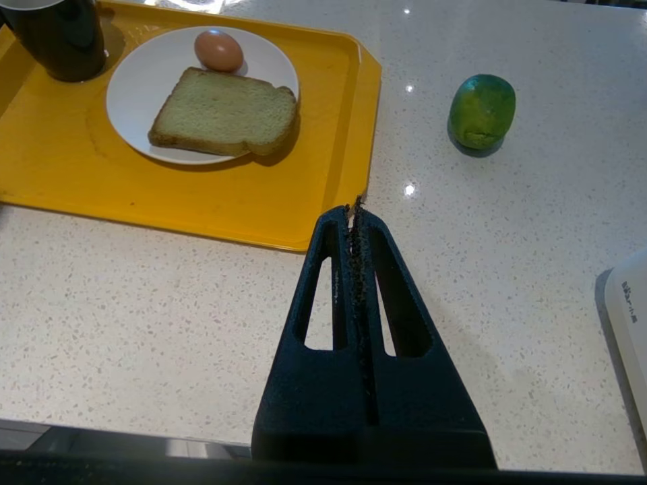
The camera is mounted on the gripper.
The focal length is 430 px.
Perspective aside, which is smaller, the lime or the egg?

The egg.

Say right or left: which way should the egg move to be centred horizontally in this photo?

Right.

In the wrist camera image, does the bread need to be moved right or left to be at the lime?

Right.

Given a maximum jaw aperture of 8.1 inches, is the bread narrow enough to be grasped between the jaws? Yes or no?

Yes.

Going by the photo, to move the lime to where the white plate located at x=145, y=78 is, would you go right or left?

Left.

